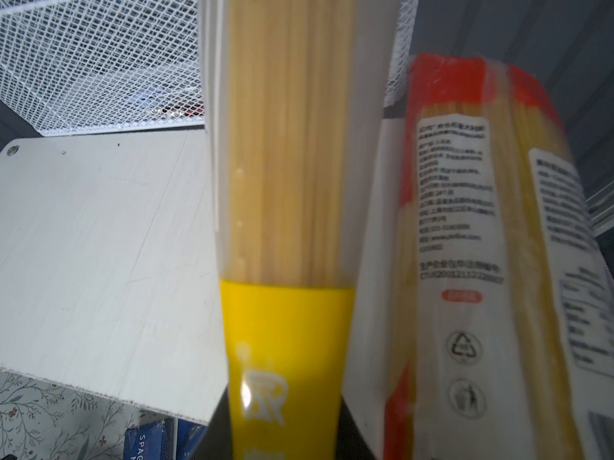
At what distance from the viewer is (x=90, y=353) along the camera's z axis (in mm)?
149

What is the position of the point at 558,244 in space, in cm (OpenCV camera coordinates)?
(10.4, 0.6, 11.8)

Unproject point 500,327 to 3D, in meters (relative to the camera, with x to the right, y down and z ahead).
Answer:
(0.070, 0.033, 0.102)

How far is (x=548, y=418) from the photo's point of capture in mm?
91

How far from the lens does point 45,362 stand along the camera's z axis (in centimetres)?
15.0

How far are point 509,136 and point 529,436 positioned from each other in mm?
122

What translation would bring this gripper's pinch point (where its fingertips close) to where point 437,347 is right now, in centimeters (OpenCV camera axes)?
(6.0, -0.6, 1.1)

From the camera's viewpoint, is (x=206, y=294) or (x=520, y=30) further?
(x=520, y=30)

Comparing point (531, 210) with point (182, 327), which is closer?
point (531, 210)

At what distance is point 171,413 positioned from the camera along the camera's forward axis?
0.433ft

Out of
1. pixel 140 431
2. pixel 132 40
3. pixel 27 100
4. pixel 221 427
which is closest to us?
pixel 221 427

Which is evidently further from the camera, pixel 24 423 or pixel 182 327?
pixel 24 423

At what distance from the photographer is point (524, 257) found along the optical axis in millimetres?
114

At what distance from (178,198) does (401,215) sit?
0.161 metres

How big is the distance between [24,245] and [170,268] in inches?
5.73

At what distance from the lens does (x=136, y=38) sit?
171mm

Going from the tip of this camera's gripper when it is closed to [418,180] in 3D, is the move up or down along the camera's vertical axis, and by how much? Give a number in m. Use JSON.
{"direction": "up", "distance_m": 0.073}

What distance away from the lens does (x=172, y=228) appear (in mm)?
183

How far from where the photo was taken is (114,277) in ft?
0.559

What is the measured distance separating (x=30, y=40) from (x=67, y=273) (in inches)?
6.59

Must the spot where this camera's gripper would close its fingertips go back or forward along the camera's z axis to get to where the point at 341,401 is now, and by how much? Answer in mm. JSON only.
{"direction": "back", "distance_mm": 19}

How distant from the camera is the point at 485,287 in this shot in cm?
10.8

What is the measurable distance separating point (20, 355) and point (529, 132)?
1.071 ft

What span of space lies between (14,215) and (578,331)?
38.3cm

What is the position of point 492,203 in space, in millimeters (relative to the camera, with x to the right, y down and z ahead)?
(83, -11, 125)

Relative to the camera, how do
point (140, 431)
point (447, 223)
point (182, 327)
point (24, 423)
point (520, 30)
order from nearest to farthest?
point (447, 223)
point (182, 327)
point (520, 30)
point (140, 431)
point (24, 423)

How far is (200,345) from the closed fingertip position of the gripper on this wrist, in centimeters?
7.3
